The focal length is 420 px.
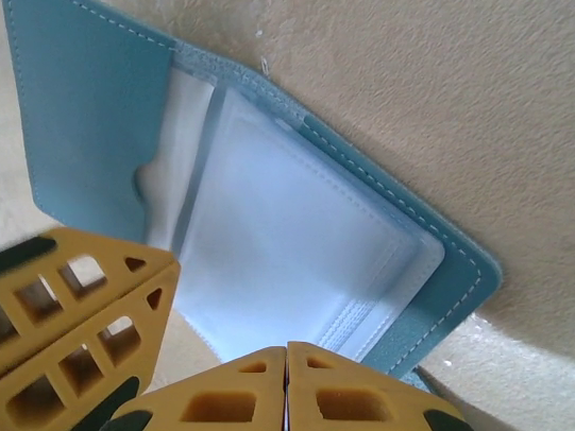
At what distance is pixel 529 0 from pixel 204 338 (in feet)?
0.481

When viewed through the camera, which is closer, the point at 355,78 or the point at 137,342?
the point at 355,78

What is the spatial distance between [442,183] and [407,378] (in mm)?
54

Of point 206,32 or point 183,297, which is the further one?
point 183,297

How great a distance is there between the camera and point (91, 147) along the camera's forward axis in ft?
0.508

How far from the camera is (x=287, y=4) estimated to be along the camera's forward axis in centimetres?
10.1

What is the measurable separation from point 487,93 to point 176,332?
165 millimetres

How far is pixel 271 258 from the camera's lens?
0.415 feet

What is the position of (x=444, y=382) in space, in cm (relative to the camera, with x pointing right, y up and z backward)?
(4.0, -4.3, -10.7)

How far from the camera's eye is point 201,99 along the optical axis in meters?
0.125

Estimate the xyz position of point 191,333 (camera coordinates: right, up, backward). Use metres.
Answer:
(-0.042, -0.052, -0.185)

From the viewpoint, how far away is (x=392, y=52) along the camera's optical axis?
0.290ft

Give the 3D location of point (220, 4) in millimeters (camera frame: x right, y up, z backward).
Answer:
(-18, 58, -114)

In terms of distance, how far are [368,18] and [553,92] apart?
0.130 feet

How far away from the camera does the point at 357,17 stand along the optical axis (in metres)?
0.091

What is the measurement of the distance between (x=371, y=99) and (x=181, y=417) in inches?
2.92

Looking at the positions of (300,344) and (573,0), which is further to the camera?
(300,344)

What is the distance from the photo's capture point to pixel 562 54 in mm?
70

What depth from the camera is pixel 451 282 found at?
0.090 m

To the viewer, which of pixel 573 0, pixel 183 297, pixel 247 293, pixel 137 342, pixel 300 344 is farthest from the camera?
pixel 183 297

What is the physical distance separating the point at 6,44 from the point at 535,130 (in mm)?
246

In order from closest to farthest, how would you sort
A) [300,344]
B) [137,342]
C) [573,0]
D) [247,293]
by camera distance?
[573,0], [300,344], [137,342], [247,293]

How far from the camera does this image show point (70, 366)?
10.6cm
